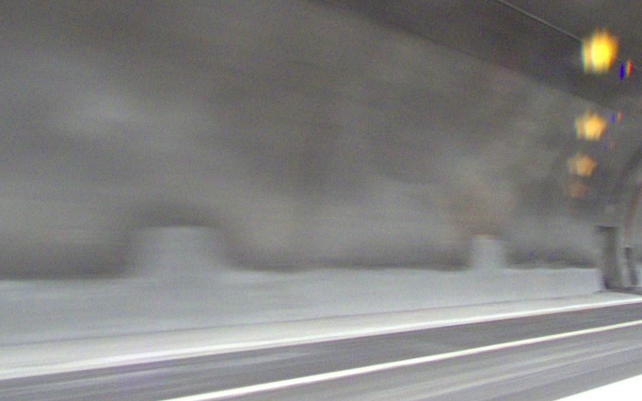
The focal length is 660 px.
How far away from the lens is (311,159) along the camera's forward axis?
13020mm

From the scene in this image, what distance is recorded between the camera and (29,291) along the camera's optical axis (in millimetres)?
8951

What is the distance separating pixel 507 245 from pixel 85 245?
1254 cm

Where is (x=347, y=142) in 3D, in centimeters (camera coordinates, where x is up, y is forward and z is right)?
(113, 1366, 51)

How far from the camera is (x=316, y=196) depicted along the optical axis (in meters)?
13.3

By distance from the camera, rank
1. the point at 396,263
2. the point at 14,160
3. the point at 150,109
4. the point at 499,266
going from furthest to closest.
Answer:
the point at 499,266, the point at 396,263, the point at 150,109, the point at 14,160

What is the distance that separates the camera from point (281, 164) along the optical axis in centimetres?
1254

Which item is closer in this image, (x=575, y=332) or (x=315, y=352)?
(x=315, y=352)

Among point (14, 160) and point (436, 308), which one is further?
point (436, 308)

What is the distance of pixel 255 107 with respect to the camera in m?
11.7

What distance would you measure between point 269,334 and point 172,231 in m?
2.30

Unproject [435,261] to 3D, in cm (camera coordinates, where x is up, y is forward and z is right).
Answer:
(-142, 1618, 269)

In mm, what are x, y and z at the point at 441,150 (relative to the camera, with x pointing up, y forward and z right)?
(1090, 15910, 2750)

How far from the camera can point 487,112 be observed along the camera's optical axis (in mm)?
16212

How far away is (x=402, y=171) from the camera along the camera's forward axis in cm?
1513

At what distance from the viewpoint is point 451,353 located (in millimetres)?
9527

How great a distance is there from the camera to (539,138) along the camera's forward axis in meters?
18.6

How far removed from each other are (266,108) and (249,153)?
83 centimetres

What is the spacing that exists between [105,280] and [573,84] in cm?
1306

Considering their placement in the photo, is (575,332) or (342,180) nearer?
(575,332)

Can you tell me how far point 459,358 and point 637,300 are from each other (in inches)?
549

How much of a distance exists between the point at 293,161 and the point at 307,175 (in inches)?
19.4

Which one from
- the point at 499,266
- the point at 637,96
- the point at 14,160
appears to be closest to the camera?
the point at 14,160
